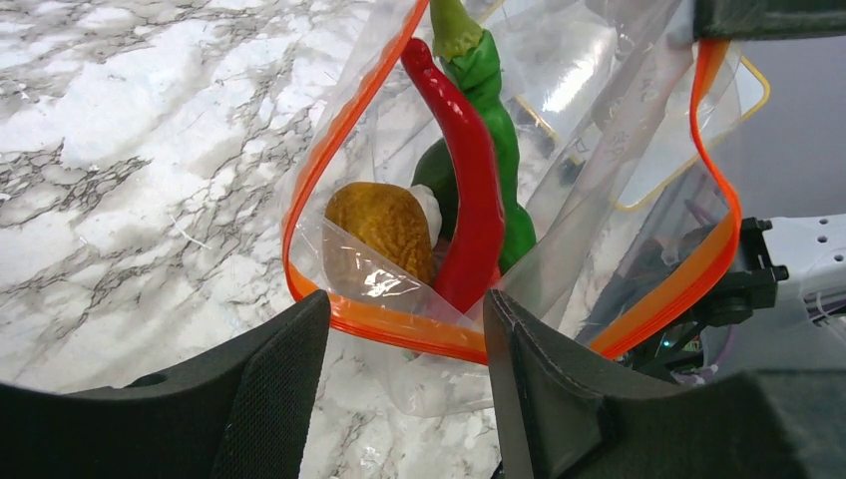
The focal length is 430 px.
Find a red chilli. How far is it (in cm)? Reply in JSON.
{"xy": [468, 268], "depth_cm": 16.8}
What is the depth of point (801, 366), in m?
0.584
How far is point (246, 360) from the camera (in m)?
0.084
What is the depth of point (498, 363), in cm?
12.0
